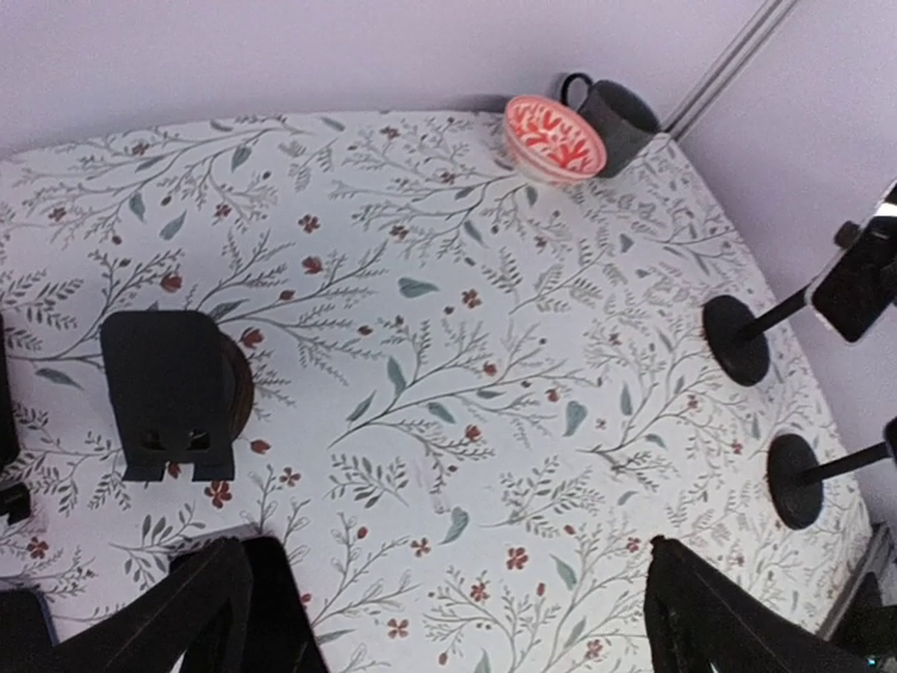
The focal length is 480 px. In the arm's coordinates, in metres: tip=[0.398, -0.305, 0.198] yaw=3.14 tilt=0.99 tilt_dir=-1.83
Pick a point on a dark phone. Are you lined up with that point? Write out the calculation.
Dark phone: at (282, 645)
Where the gripper would land if lowered vertically: (330, 565)
Error right in the image ≈ -0.028 m
Error up in the image ≈ -0.051 m
Image right, in the arm's axes = (cos(yaw), sin(yaw)) = (cos(3.14), sin(3.14)) = (-1.000, 0.002)
Image up, in the arm's axes = (-sin(yaw), cos(yaw)) = (-0.002, -1.000)
Move = error right × image right + error up × image up = -0.028 × (-1.000, 0.002) + (-0.051) × (-0.002, -1.000) = (0.028, 0.051) m
New position = tip + move = (0.398, -0.305) + (0.028, 0.051) = (0.426, -0.254) m
Length of the move = √(0.028² + 0.051²) = 0.058 m
Lined up (within 0.02 m)? 0.058 ≥ 0.02, so no
